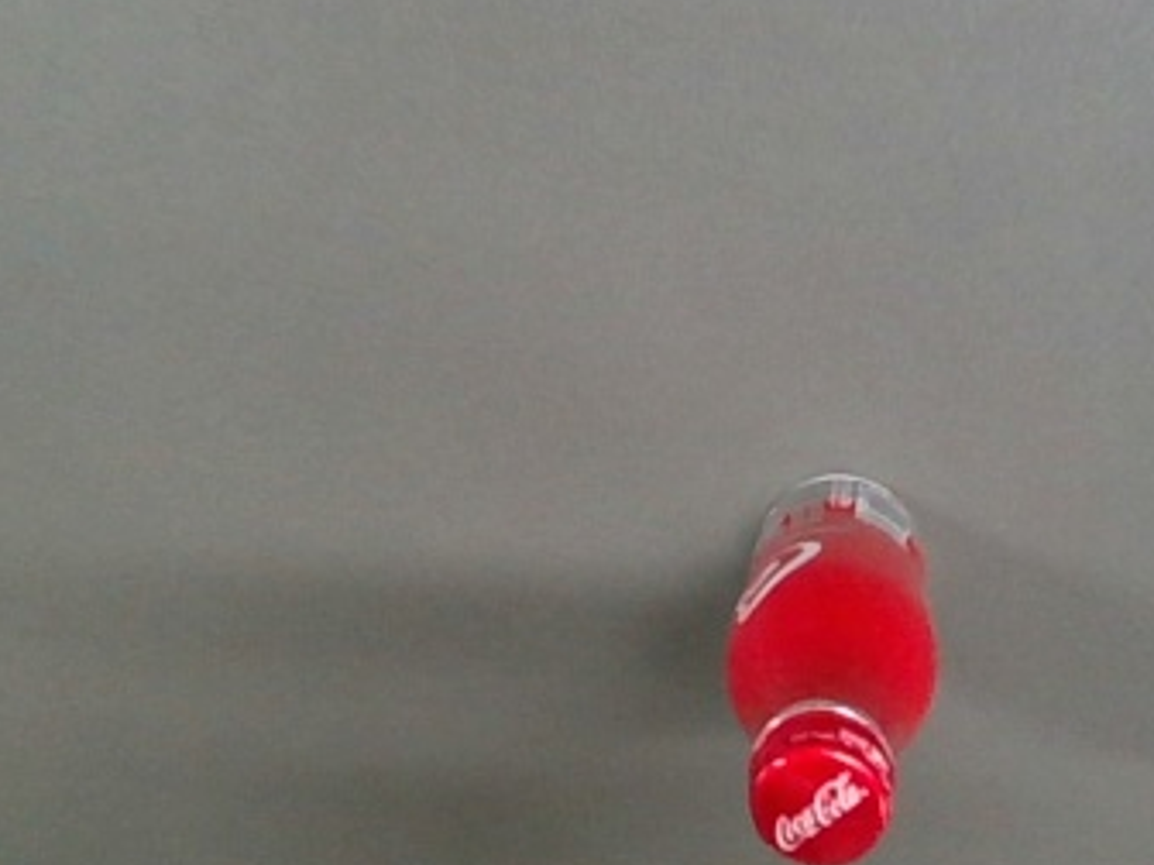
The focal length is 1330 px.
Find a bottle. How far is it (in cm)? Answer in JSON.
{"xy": [832, 640], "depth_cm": 28.3}
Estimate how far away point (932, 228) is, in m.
0.393
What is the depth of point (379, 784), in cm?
45.7
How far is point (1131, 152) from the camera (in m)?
0.383
